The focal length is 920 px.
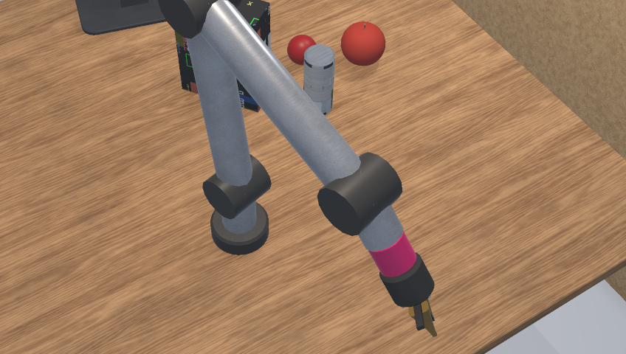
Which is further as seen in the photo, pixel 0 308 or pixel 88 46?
pixel 88 46

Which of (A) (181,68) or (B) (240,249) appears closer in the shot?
(B) (240,249)

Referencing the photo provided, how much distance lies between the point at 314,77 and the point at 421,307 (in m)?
0.542

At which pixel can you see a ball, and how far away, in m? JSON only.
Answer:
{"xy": [299, 48], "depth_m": 1.692}

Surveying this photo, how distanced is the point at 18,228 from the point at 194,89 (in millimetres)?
402

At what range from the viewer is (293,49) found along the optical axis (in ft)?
5.568

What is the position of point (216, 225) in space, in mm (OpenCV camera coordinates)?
(-153, 77, 1460)

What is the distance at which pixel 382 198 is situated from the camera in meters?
1.095

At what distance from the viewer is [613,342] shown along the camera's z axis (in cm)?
206.6

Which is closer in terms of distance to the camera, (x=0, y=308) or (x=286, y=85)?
(x=286, y=85)

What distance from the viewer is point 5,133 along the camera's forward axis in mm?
1616

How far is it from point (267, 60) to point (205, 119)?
198 millimetres

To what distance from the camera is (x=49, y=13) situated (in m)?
1.809

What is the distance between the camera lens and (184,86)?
1681 mm

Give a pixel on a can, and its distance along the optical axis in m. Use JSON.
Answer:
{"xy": [320, 76], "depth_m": 1.571}

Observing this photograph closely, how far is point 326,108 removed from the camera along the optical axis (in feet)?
5.386

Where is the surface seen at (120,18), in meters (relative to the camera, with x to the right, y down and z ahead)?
(-0.373, -0.308, 1.790)

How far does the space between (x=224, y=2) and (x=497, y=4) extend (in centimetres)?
109.3

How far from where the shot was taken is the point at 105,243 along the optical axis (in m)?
1.477
